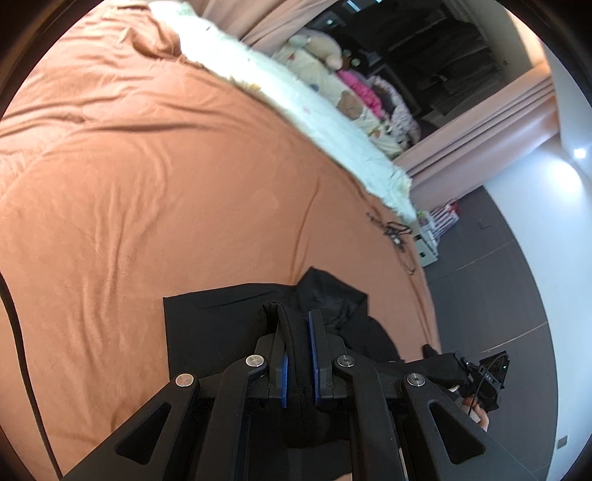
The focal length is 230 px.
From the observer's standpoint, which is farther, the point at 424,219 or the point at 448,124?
the point at 424,219

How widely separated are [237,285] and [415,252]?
3.390 feet

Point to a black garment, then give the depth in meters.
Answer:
(221, 318), 0.272 meters

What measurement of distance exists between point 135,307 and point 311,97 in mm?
1097

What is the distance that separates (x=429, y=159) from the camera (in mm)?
1428

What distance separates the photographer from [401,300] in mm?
707

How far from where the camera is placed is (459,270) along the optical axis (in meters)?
1.613

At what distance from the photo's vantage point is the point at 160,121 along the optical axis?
0.329 meters

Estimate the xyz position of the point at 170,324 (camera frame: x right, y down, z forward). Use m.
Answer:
(-0.146, 0.078, 0.227)

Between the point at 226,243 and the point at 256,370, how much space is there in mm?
293

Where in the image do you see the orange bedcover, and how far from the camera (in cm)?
[147,184], 28.0 cm

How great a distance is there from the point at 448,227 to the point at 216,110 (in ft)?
6.844

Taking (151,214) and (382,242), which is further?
(382,242)

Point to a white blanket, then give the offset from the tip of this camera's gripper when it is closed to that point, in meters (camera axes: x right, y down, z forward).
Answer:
(296, 100), offset (-0.005, -0.652, 0.623)

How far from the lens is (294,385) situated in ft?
0.262

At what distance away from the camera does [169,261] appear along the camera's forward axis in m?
0.265

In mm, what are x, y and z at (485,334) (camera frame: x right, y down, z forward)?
(1445, 596, 1237)

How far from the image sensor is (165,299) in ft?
0.779

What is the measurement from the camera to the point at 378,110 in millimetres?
1343

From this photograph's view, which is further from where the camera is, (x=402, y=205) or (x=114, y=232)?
(x=402, y=205)
